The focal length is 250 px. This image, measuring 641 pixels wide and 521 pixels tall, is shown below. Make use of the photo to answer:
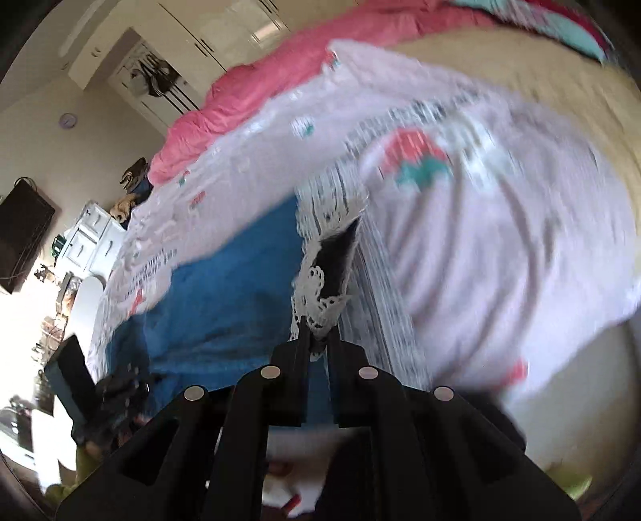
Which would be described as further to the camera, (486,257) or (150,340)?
(150,340)

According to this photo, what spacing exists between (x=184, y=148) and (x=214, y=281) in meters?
0.79

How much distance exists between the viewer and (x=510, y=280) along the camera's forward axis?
12.8cm

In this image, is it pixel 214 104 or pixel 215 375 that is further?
pixel 214 104

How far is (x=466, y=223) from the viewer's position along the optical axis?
15.6 centimetres

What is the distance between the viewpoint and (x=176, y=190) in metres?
0.66

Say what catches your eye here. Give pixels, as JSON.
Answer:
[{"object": "white lace hem", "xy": [316, 296]}]

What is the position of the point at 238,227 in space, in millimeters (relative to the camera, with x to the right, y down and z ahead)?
(-118, -54, 349)

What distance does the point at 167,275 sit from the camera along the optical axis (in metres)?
0.41

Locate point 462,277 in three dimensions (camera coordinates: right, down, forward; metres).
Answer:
(0.098, 0.009, 0.146)

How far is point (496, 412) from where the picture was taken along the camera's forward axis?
0.10 metres

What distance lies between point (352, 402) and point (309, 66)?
89.3 centimetres

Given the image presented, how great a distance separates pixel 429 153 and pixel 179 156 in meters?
0.94

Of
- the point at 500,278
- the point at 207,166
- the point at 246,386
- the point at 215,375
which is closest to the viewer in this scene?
the point at 246,386

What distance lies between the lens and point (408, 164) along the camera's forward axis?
0.691ft

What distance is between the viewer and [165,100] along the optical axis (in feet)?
7.58

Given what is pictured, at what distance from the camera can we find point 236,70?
1182 mm

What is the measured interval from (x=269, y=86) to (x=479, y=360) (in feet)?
2.96
